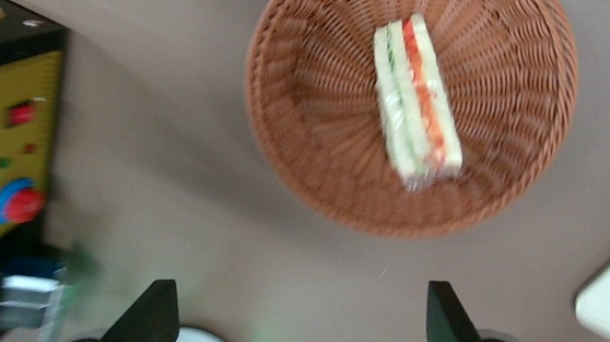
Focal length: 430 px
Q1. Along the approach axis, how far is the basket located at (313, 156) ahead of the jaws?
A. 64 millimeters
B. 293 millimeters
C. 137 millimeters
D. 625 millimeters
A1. B

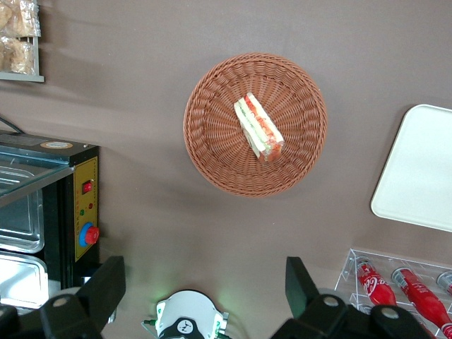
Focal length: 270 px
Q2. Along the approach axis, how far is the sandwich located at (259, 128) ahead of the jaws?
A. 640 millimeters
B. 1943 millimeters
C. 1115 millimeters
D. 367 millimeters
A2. D

